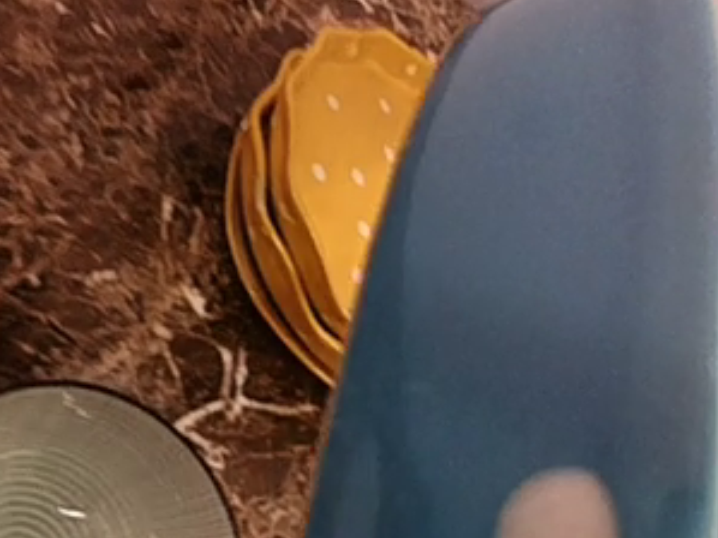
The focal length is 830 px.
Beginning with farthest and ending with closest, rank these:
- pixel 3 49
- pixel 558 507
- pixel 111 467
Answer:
1. pixel 3 49
2. pixel 111 467
3. pixel 558 507

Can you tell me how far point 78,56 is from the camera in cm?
36.2

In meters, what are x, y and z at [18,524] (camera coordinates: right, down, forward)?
(-0.100, 0.073, 0.219)

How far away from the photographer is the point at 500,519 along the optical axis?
0.151 feet

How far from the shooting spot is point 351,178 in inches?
14.99

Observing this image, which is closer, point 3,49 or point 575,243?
point 575,243

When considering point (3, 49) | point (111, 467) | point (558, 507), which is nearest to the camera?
point (558, 507)

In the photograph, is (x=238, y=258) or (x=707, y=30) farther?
(x=238, y=258)

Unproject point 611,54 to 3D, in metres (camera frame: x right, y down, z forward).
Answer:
(0.019, -0.017, 0.060)

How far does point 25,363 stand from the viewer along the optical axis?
0.29m

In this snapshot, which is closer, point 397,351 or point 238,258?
point 397,351

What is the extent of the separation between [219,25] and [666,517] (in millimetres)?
432

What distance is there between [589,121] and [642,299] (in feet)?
0.05

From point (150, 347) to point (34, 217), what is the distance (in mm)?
72

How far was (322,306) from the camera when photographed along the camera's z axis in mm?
336

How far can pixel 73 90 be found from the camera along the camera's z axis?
35.3 cm

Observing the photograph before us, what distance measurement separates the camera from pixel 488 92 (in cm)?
6.2

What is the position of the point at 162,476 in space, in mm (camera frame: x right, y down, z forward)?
(-58, 60, 232)

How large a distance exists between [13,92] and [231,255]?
126mm

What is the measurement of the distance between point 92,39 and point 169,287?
128 millimetres

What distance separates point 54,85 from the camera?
34.6 centimetres

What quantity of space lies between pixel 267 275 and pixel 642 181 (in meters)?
0.30

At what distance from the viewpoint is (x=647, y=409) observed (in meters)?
0.04
